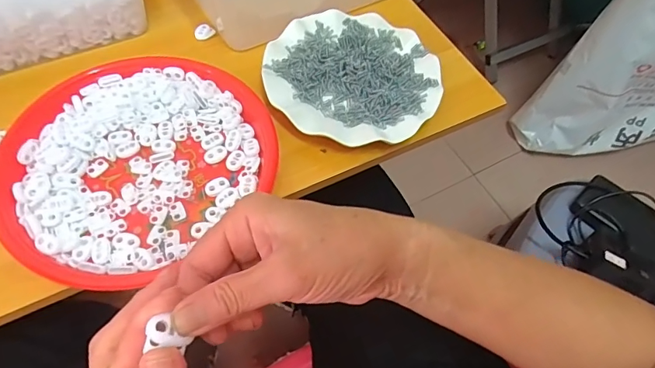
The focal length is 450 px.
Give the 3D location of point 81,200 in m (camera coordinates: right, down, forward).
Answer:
(-0.212, 0.014, 0.383)

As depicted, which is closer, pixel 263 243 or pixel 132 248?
pixel 263 243

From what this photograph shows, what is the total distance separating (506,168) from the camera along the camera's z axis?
3.323 ft

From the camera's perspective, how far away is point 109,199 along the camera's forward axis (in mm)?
390

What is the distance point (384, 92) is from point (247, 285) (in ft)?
0.982

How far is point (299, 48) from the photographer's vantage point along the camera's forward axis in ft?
1.576

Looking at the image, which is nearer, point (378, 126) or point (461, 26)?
point (378, 126)

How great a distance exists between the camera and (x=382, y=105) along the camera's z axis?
0.450 m

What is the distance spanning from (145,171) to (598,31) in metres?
0.812

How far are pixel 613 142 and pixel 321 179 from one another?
0.840m

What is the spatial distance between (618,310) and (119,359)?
0.951 feet

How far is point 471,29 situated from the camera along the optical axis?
1.113 m

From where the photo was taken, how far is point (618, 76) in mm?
828

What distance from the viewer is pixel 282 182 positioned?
1.437ft

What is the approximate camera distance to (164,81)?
0.441 meters

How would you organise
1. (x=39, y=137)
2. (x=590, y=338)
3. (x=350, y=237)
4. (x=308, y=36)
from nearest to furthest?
(x=350, y=237)
(x=590, y=338)
(x=39, y=137)
(x=308, y=36)

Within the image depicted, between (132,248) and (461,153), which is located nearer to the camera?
(132,248)

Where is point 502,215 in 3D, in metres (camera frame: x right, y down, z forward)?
(0.381, 0.069, 0.975)

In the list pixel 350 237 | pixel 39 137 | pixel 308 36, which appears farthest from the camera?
pixel 308 36

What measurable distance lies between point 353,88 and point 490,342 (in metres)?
0.279

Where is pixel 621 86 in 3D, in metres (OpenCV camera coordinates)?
(0.552, -0.183, 0.839)

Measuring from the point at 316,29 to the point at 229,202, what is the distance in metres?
0.224

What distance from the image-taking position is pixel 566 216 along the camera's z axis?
2.093ft
